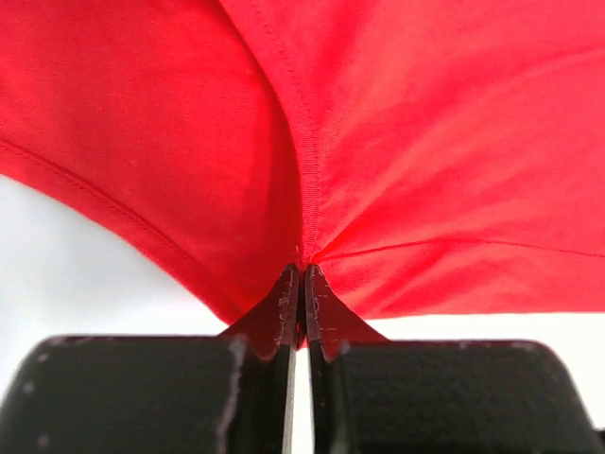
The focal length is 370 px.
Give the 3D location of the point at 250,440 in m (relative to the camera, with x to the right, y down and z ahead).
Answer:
(-0.006, 0.024, 0.042)

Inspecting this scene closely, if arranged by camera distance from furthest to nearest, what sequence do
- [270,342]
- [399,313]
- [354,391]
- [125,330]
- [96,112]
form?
[399,313], [125,330], [96,112], [270,342], [354,391]

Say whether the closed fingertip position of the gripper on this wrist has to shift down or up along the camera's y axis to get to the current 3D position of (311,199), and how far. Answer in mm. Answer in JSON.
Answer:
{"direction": "up", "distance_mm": 31}

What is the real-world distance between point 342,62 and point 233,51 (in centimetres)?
4.2

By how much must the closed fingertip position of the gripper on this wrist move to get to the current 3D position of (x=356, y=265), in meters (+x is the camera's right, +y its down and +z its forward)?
(0.026, -0.001, 0.022)

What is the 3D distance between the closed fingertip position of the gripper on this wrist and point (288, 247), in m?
0.02

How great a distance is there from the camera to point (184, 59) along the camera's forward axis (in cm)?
12.9

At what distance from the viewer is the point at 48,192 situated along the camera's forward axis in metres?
0.13

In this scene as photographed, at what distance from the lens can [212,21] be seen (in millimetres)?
127

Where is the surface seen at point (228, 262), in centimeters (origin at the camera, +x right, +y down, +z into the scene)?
(-3.3, 1.4, 15.7)

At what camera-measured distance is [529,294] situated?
8.73 inches

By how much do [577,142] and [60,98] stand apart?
235mm

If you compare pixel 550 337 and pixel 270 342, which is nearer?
pixel 270 342

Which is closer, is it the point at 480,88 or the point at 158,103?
the point at 158,103

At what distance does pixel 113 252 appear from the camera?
0.466 ft

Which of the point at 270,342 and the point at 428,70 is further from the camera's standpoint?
the point at 428,70

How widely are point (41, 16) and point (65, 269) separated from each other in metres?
0.09

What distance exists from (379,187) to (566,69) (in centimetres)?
11.0

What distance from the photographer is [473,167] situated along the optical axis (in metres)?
0.18

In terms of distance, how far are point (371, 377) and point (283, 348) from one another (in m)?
0.04

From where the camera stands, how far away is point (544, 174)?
193mm

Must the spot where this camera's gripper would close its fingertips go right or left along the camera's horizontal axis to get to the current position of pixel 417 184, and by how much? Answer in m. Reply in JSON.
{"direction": "right", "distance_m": 0.054}

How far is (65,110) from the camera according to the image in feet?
0.40

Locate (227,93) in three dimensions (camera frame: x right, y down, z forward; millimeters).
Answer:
(-29, -51, 137)

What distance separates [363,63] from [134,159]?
94 mm

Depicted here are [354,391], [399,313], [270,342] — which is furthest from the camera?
[399,313]

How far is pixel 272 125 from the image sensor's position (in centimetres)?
14.4
